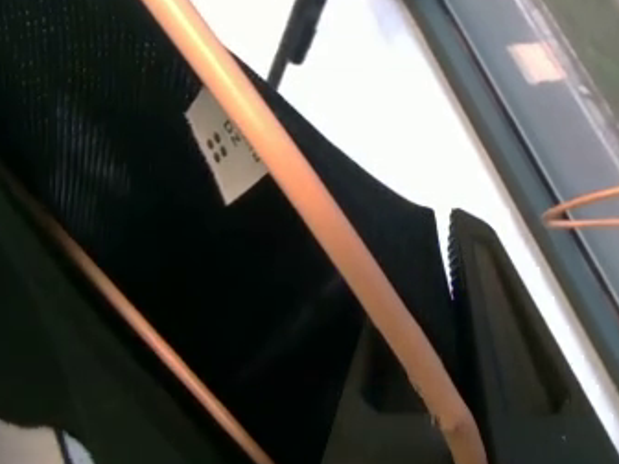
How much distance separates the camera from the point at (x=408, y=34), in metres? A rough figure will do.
roughly 1.62 m
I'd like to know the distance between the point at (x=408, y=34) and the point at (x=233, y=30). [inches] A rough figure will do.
roughly 19 in
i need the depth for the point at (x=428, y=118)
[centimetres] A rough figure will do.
roughly 152 cm
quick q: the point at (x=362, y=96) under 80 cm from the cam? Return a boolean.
false
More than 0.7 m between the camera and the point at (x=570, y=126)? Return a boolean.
true
